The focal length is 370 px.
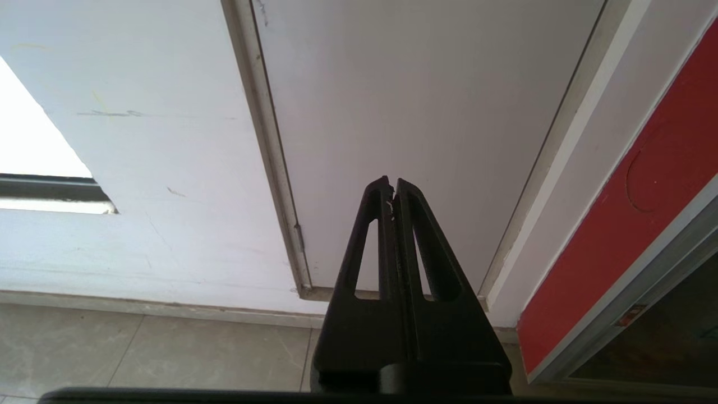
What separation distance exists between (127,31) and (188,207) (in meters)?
0.394

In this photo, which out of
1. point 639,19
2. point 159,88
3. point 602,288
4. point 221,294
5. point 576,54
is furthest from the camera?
point 221,294

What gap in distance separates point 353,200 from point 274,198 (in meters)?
0.172

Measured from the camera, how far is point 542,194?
73.6 centimetres

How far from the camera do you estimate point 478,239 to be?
884mm

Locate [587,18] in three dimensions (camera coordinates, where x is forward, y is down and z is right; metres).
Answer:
(0.511, -0.259, 0.323)

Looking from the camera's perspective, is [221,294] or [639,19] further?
[221,294]

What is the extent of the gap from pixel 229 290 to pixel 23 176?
0.594m

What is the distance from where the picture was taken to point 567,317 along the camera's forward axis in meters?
0.781

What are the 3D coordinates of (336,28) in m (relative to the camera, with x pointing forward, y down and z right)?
(0.550, -0.264, -0.032)

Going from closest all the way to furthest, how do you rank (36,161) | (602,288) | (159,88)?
(159,88) < (602,288) < (36,161)

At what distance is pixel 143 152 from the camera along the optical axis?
2.389 feet

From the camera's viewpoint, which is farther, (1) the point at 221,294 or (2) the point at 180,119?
(1) the point at 221,294

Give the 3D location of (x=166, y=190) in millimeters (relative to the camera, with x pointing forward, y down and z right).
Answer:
(804, -28, -421)

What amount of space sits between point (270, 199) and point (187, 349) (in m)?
0.719

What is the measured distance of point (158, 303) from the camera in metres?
1.213

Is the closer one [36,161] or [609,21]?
[609,21]

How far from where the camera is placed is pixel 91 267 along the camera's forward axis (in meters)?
1.088

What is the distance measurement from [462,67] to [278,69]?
29.9 cm

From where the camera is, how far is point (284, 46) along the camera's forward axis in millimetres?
577

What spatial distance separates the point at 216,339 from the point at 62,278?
1.718ft

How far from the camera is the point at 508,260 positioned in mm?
906

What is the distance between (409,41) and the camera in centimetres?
55.3
